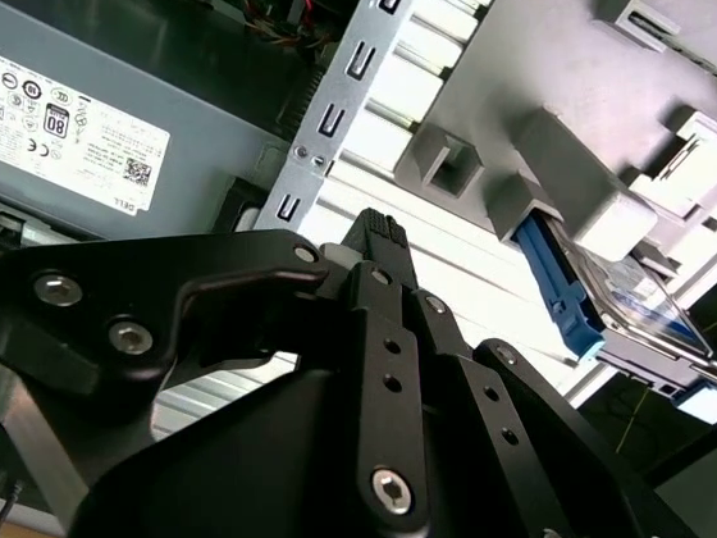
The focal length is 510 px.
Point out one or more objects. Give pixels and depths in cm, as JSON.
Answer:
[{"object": "disk", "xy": [633, 309], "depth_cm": 27.5}, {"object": "grey fixture", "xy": [549, 50], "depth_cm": 31.8}]

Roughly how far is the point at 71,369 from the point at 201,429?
19mm

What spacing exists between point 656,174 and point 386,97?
0.635 feet

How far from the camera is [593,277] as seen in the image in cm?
28.5

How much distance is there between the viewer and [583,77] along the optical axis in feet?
1.069

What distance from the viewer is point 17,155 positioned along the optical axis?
0.201m

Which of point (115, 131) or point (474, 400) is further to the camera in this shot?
point (115, 131)

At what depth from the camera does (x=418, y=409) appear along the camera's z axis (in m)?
0.082

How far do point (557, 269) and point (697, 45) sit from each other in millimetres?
166

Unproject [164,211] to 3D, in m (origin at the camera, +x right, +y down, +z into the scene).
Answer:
(-0.083, -0.024, 0.213)

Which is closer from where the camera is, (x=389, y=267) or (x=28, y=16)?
(x=389, y=267)

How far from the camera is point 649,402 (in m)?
1.624

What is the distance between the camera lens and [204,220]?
215 millimetres

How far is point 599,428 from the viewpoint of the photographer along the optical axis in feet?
5.461

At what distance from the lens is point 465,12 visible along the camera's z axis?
313 millimetres

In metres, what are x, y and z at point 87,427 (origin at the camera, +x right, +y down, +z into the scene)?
(-0.037, 0.022, 0.067)

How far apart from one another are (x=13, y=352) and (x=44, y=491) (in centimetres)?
1.9

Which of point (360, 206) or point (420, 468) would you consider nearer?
point (420, 468)
